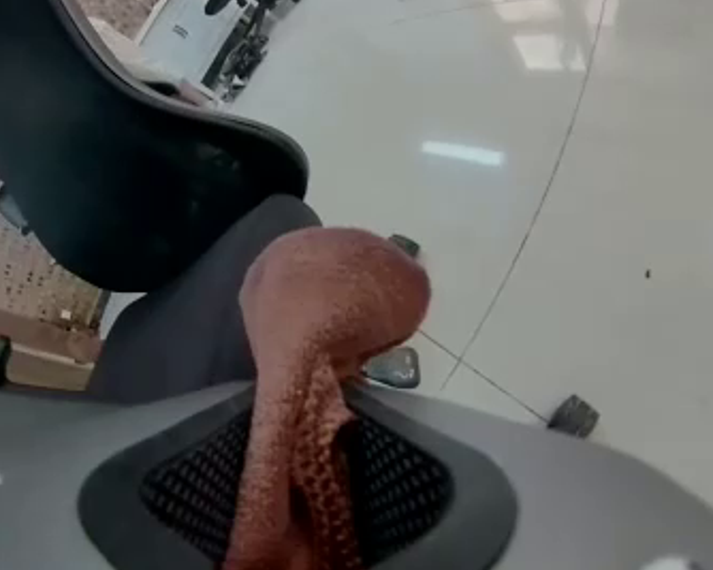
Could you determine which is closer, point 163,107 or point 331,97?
point 163,107

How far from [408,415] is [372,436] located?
0.55 inches

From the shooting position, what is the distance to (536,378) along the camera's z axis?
450 mm

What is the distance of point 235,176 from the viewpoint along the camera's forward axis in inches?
9.72

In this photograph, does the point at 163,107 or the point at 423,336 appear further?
the point at 423,336

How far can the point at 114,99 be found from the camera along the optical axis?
0.583 ft

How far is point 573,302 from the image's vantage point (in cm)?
44.2

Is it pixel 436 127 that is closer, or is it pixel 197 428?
pixel 197 428

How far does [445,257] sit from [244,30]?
8.254 feet

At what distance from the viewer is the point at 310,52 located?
48.01 inches

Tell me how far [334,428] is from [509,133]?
0.641m

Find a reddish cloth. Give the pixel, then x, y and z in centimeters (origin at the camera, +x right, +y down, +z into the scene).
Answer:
(325, 306), at (-1.0, 0.7, 10.5)

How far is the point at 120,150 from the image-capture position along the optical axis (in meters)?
0.223

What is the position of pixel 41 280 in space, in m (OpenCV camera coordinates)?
(-3.054, 0.105, 2.318)

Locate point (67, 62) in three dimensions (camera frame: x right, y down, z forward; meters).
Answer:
(-0.224, -0.166, 0.152)

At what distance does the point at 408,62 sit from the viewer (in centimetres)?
77.9

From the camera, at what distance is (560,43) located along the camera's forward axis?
0.504 metres

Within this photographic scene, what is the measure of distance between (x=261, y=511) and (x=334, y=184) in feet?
2.817
